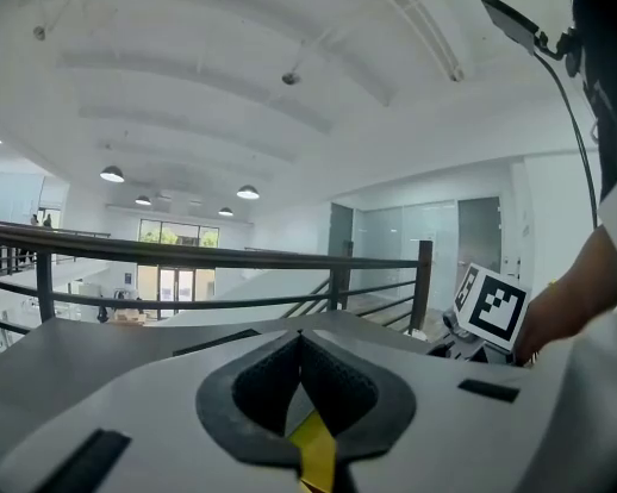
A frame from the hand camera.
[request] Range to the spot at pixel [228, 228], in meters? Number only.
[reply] 6.49
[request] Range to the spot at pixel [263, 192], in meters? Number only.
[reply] 6.61
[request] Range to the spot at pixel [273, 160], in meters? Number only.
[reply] 5.02
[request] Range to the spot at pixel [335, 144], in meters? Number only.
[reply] 3.67
